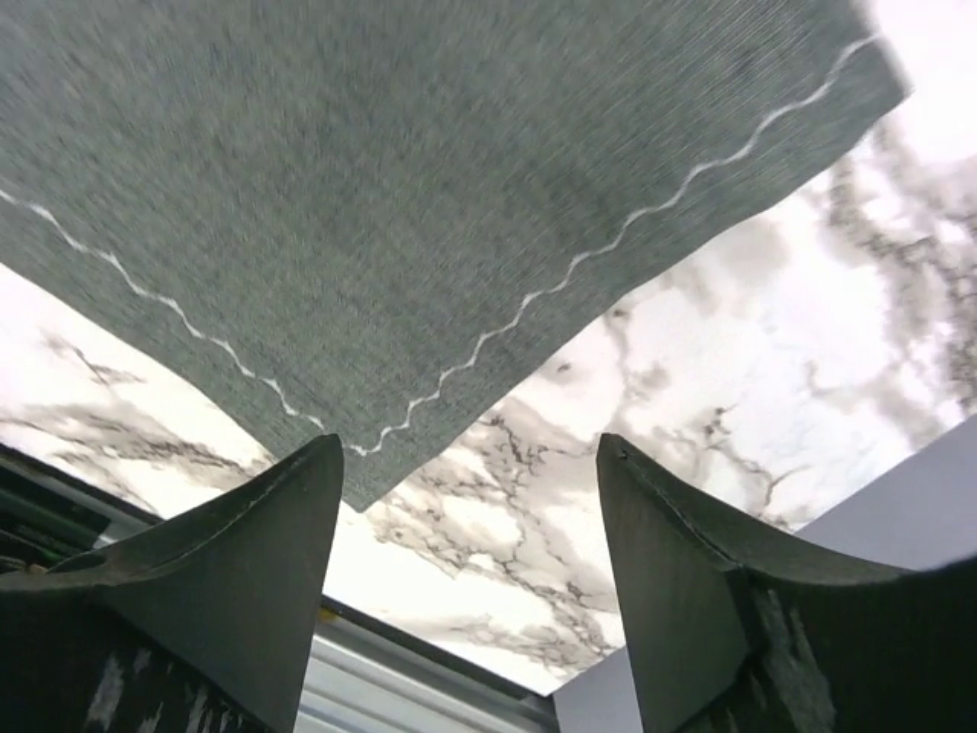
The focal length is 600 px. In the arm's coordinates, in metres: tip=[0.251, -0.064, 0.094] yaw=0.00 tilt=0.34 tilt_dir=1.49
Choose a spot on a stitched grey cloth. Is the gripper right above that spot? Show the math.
Stitched grey cloth: at (388, 199)
Going straight down, the gripper lands at: (468, 310)
Offset right in the image ≈ -0.025 m
Offset up in the image ≈ 0.041 m
Image right, in the arm's axes = (cos(yaw), sin(yaw)) = (cos(0.00), sin(0.00)) = (1.000, 0.000)
Image up, in the arm's axes = (-sin(yaw), cos(yaw)) = (0.000, 1.000)
Move = offset right × image right + offset up × image up = -0.025 × (1.000, 0.000) + 0.041 × (0.000, 1.000) = (-0.025, 0.041) m
Goal = tip + move = (0.251, -0.064) + (-0.025, 0.041) = (0.226, -0.023) m
Distance to move = √((-0.025)² + 0.041²) = 0.048 m
Lined up (within 0.02 m)? 0.048 ≥ 0.02, so no
